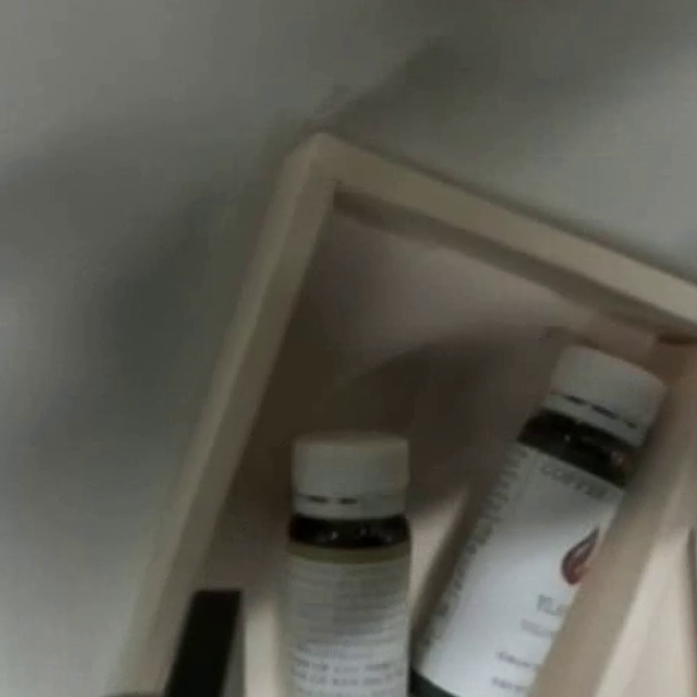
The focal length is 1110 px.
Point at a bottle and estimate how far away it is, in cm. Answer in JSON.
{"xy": [571, 456], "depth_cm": 21.0}
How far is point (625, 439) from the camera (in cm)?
21.2
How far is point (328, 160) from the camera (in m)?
0.195
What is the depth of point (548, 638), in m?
0.213
